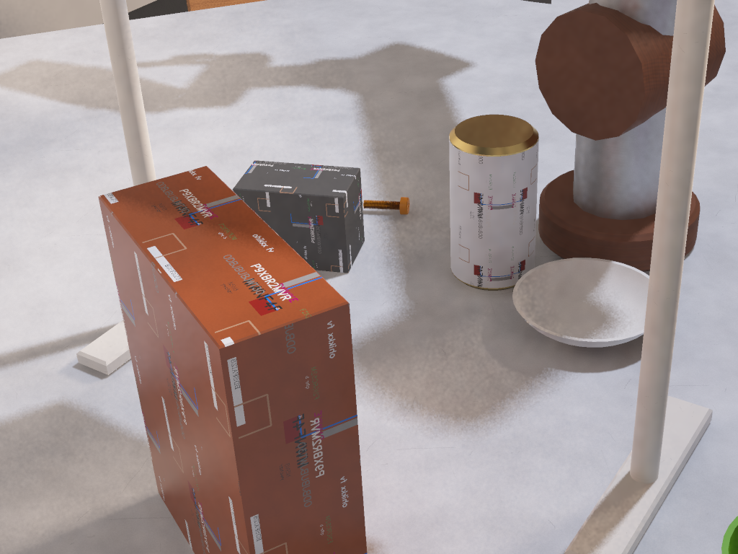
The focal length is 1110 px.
> Which is closer: point 670,46, the box at pixel 237,371?
box at pixel 237,371
> Tell me by how much the bolt at pixel 389,205 is farther from the camera than point 141,461. In mm, please. Digits only.
254
> Give me the difference in range between point 646,203 and point 370,511, the first being farther. In mm, please. Digits only.
203
> What's the distance to the bowl at pixel 584,301 from the camera position? In mm, please. Digits only.
835
> what is distance of the can at pixel 493,200 to the camera
In mm, please. Digits only.
814
